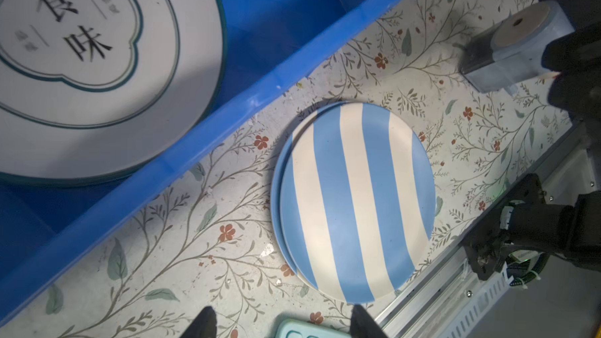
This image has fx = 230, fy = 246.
> What is the depth value of the blue-white striped plate at pixel column 357, row 193 (centimetres)? Number only.
25.2
> In this image, how far are the gripper's fingertips from the blue bin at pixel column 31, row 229 (centimetres)? Number only.
17.9
> If the gripper were to line up with the blue-white striped plate at pixel column 357, row 193, would it shift left or right?
right
